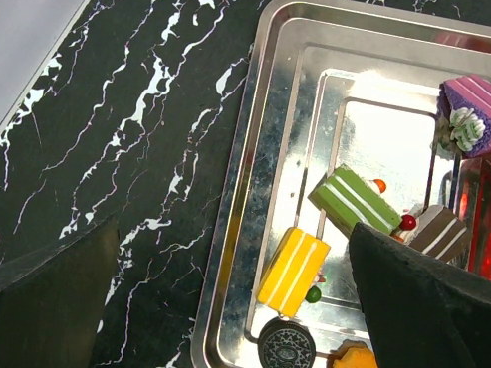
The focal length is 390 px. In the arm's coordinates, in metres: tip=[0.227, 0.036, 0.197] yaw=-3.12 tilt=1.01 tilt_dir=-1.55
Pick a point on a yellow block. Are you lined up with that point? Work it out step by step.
Yellow block: pixel (300, 254)
Spot straight below the gripper: (235, 232)
Gap right in the picture ≈ 0.050 m
Gap up in the picture ≈ -0.016 m
Picture right, in the arm's axes = (cos(yaw), sin(yaw)) = (cos(-3.12), sin(-3.12)) = (-1.000, -0.022)
Picture up, in the arm's axes = (-sin(yaw), cos(yaw)) = (0.022, -1.000)
Move = gap right × picture right + gap up × picture up = 0.050 × (-1.000, -0.022) + (-0.016) × (0.022, -1.000) = (-0.050, 0.015) m
Target = tip + move = (0.227, 0.036) + (-0.050, 0.015) = (0.177, 0.051) m
Length of the move = √((-0.050)² + 0.015²) = 0.052 m
Lined up (within 0.02 m)? 0.052 ≥ 0.02, so no
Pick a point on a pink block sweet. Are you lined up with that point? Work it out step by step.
Pink block sweet: pixel (488, 121)
Spot straight below the gripper: (235, 232)
Gap right in the picture ≈ 0.193 m
Gap up in the picture ≈ 0.085 m
Picture right, in the arm's axes = (cos(yaw), sin(yaw)) = (cos(-3.12), sin(-3.12)) = (-1.000, -0.022)
Picture up, in the arm's axes = (-sin(yaw), cos(yaw)) = (0.022, -1.000)
Move = gap right × picture right + gap up × picture up = 0.193 × (-1.000, -0.022) + 0.085 × (0.022, -1.000) = (-0.191, -0.089) m
Target = tip + move = (0.227, 0.036) + (-0.191, -0.089) = (0.036, -0.053) m
Length of the move = √((-0.191)² + (-0.089)²) = 0.211 m
Lined up (within 0.02 m)? 0.211 ≥ 0.02, so no
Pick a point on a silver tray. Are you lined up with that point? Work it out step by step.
Silver tray: pixel (347, 75)
Spot straight below the gripper: (235, 232)
Gap right in the picture ≈ 0.097 m
Gap up in the picture ≈ 0.140 m
Picture right, in the arm's axes = (cos(yaw), sin(yaw)) = (cos(-3.12), sin(-3.12)) = (-1.000, -0.022)
Picture up, in the arm's axes = (-sin(yaw), cos(yaw)) = (0.022, -1.000)
Move = gap right × picture right + gap up × picture up = 0.097 × (-1.000, -0.022) + 0.140 × (0.022, -1.000) = (-0.094, -0.142) m
Target = tip + move = (0.227, 0.036) + (-0.094, -0.142) = (0.133, -0.106) m
Length of the move = √((-0.094)² + (-0.142)²) = 0.170 m
Lined up (within 0.02 m)? 0.170 ≥ 0.02, so no
